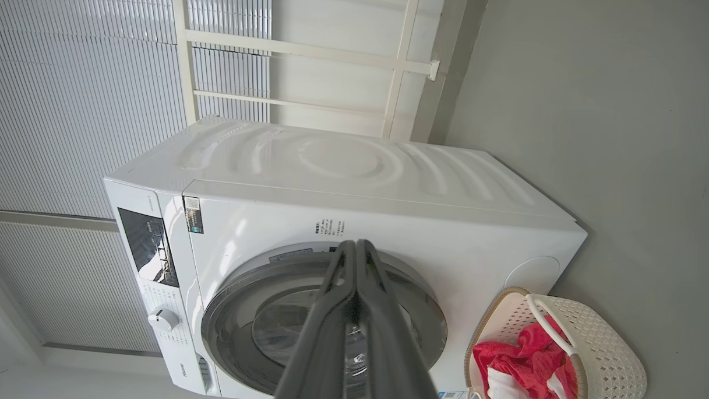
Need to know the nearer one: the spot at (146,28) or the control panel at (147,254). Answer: the control panel at (147,254)
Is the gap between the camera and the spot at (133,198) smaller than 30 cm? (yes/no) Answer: no
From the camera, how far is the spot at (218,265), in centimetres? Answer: approximately 50.8 cm
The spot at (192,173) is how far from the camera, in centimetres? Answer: approximately 50.8 cm
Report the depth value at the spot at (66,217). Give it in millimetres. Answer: approximately 1601 mm
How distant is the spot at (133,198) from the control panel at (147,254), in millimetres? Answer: approximately 119 mm
